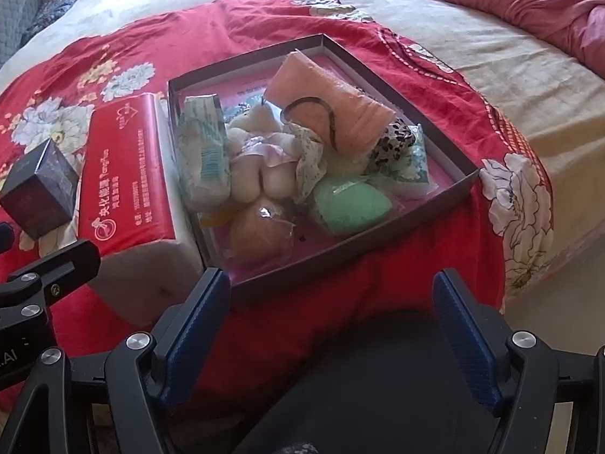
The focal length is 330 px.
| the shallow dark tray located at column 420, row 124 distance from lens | 12.2 inches |
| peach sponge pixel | column 260, row 231 |
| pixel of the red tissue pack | column 124, row 171 |
